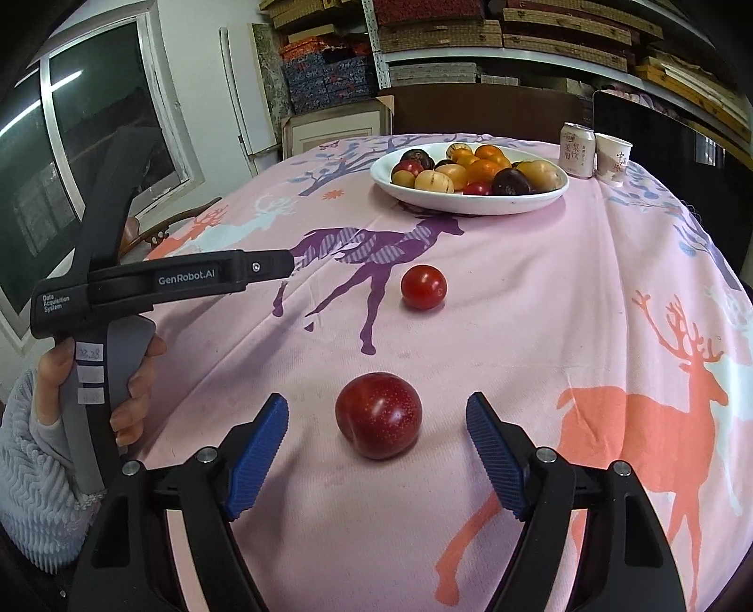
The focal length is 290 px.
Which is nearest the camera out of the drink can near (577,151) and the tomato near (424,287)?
the tomato
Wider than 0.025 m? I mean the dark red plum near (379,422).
yes
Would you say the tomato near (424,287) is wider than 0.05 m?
no
